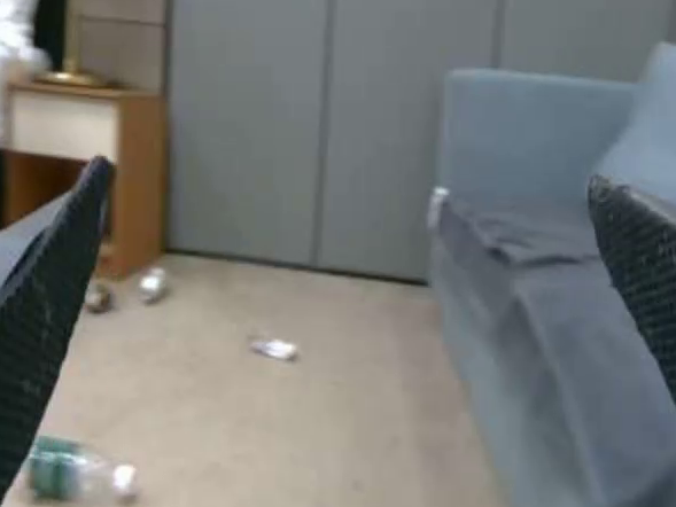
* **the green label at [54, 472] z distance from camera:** 0.79 m
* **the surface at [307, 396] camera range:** 1.17 m
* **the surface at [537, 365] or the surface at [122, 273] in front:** the surface at [537, 365]
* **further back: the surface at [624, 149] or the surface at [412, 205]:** the surface at [412, 205]
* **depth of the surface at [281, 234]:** 1.98 m
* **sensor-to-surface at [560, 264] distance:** 0.90 m
